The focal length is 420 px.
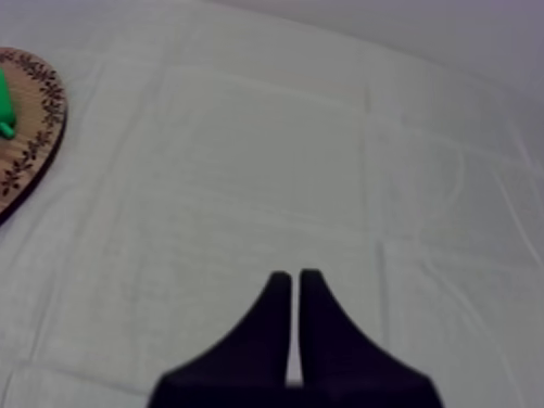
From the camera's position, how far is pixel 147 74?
1.443 feet

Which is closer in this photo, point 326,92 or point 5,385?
point 5,385

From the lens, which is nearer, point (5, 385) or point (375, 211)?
point (5, 385)

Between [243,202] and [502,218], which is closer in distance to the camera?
[243,202]

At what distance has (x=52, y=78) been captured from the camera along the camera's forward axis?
15.79 inches

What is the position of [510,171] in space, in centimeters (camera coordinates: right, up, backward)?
(29.0, 4.0, -45.5)

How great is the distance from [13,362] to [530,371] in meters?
0.386

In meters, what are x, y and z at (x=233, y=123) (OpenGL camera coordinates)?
(-0.038, 0.080, -0.411)

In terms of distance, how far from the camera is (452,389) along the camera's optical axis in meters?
0.265

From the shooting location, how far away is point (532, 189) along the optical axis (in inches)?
17.43

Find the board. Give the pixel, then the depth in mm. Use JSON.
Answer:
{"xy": [26, 163], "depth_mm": 324}

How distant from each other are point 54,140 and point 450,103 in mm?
480

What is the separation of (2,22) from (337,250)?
1.850 feet

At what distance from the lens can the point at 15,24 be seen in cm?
48.5

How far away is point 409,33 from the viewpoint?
577 millimetres

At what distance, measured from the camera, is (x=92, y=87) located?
0.413 meters

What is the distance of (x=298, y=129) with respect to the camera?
0.422 metres

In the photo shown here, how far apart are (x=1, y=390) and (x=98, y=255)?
0.398 ft
